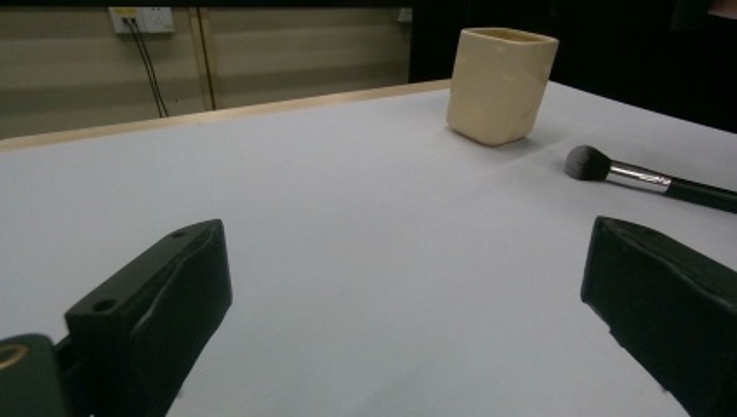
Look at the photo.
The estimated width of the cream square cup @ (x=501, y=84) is 97 millimeters.
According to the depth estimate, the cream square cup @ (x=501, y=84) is 371 millimeters from the camera.
